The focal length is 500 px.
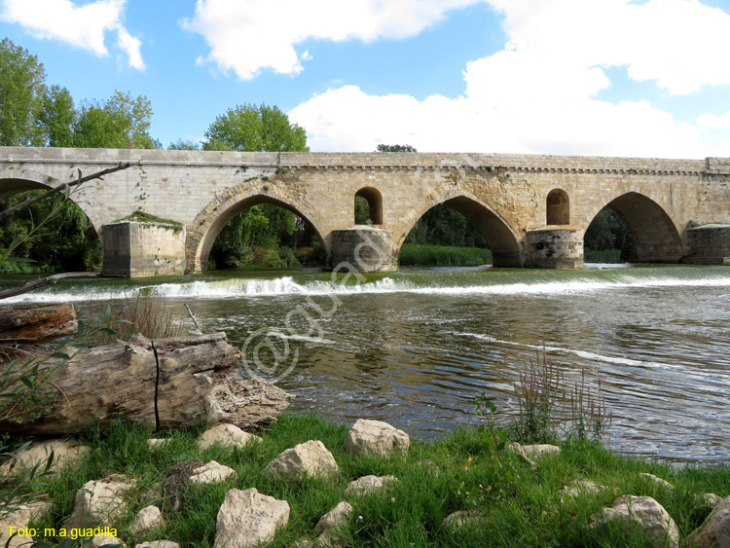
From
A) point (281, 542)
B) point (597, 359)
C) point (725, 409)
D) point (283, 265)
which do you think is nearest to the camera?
point (281, 542)

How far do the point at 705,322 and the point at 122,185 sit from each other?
20.9m

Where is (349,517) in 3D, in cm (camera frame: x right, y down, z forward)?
(-7, 115, 235)

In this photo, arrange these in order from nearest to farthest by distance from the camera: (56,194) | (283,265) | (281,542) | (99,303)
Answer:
(56,194) < (281,542) < (99,303) < (283,265)

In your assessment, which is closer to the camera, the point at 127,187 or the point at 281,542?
the point at 281,542

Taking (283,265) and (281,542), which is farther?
(283,265)

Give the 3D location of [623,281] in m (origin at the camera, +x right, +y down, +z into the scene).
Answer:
(9.57, 0.29, 18.48)

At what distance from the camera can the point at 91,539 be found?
218cm

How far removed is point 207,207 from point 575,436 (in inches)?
806

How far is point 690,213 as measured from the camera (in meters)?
27.0

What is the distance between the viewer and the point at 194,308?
12.1 meters

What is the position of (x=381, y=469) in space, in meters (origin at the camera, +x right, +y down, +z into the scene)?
(0.09, 1.15, 2.93)

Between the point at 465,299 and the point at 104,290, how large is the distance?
10.6 metres

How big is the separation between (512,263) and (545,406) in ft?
74.6

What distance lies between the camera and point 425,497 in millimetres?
2479

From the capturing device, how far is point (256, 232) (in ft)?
109

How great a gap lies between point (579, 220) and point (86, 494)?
26.7 metres

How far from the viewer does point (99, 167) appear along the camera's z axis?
21.5 meters

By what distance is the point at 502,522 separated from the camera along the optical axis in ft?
7.27

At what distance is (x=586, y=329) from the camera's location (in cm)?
898

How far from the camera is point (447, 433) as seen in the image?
394 centimetres

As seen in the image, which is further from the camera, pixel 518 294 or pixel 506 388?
pixel 518 294

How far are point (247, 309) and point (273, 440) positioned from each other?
894cm
